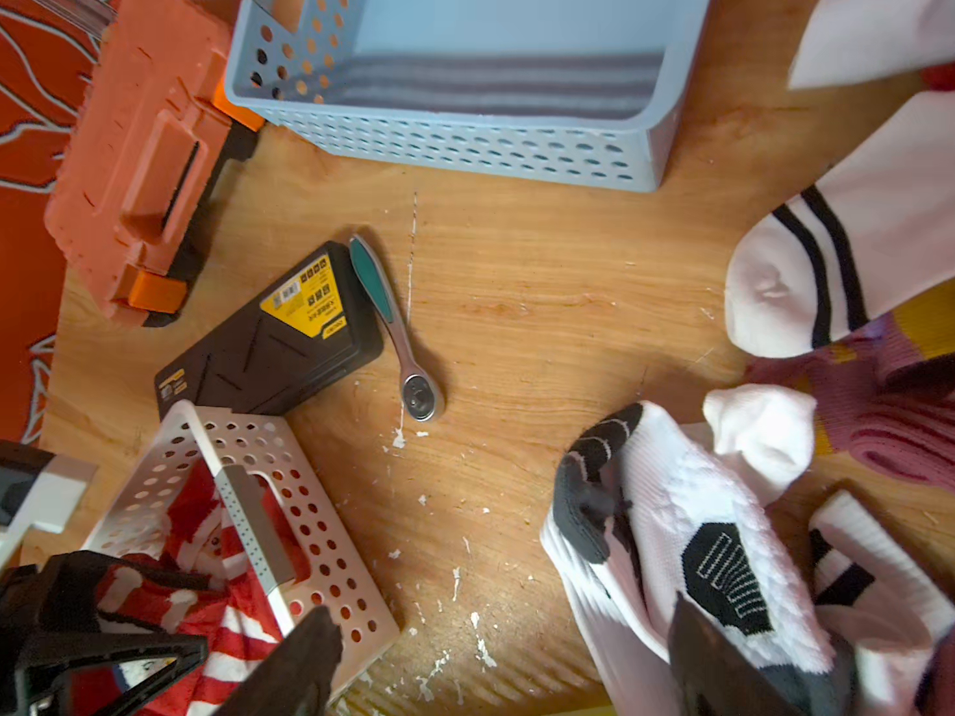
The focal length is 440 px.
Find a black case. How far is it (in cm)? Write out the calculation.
Pixel: (255, 366)
Endpoints: (239, 309), (297, 404)
Apparent span = sqrt((297 - 239)**2 + (404 - 309)**2) = 111 px
True span ~ 9.4 cm
Depth = focal length * true span / apparent span = 440 * 9.4 / 111 = 37.3 cm
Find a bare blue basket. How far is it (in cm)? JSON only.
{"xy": [541, 90], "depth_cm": 28.5}
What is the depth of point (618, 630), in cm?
23.0
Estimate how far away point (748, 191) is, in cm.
23.3
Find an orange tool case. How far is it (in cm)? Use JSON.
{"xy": [156, 139], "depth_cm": 38.3}
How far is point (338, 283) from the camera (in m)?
0.32
